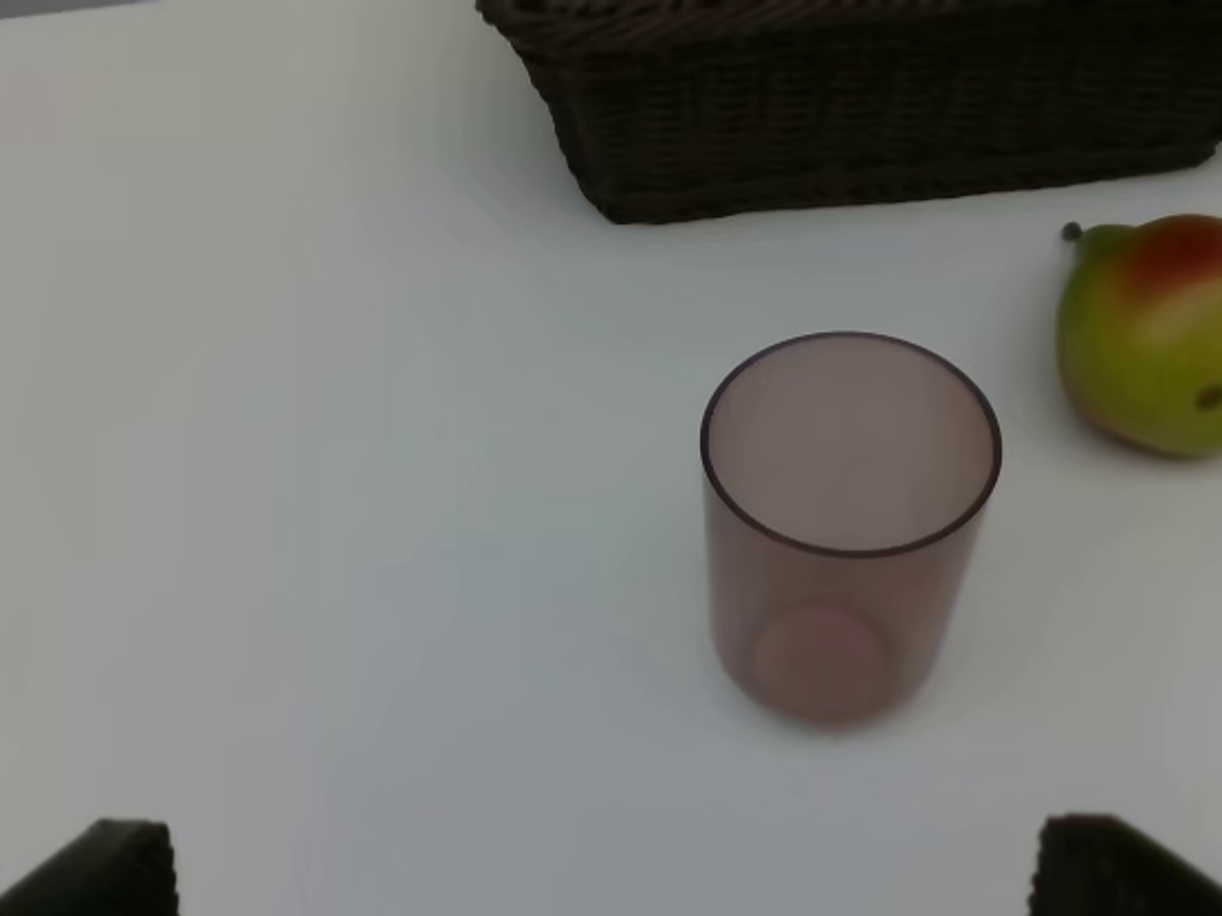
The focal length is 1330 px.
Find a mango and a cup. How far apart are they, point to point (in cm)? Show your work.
Mango: at (1165, 333), depth: about 35.5 cm
Cup: at (853, 525), depth: about 34.0 cm
Gap across the image: about 9.9 cm
Depth gap = 35.5 - 34.0 = 1.5 cm
Distance = sqrt(gap across the image^2 + depth gap^2) = sqrt(9.9^2 + 1.5^2) = 10.0 cm
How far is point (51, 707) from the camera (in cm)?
38.1
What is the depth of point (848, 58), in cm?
39.1
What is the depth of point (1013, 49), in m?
0.39
